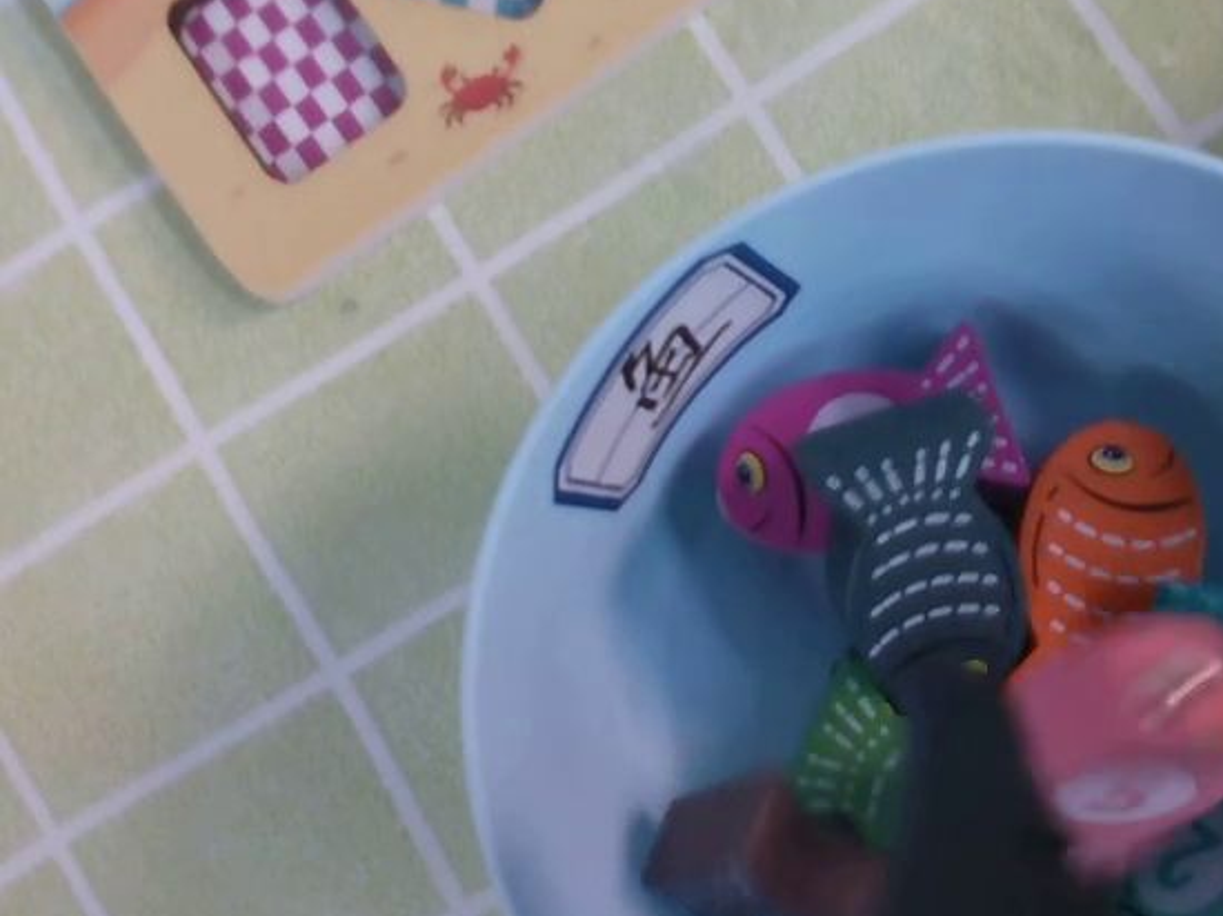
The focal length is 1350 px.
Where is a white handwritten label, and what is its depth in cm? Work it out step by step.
Position in the image: (670, 372)
Edges: (558, 503), (761, 258)
Size in pixels = √((761 − 558)² + (503 − 258)²) = 318 px
True size ≈ 3.8 cm
Depth = focal length × true size / size in pixels = 1350 × 3.8 / 318 = 16.1 cm
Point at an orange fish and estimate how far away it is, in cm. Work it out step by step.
Position in the image: (1112, 523)
Edges: (1022, 562), (1193, 481)
Size in pixels = √((1193 − 1022)² + (562 − 481)²) = 189 px
True size ≈ 2.5 cm
Depth = focal length × true size / size in pixels = 1350 × 2.5 / 189 = 17.9 cm
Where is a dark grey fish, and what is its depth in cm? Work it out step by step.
Position in the image: (923, 548)
Edges: (835, 578), (1005, 527)
Size in pixels = √((1005 − 835)² + (578 − 527)²) = 177 px
True size ≈ 2.3 cm
Depth = focal length × true size / size in pixels = 1350 × 2.3 / 177 = 17.5 cm
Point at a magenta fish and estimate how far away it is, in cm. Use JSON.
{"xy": [779, 472], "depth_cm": 18.0}
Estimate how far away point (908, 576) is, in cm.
16.9
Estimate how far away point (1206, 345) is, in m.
0.171
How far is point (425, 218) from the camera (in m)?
0.205
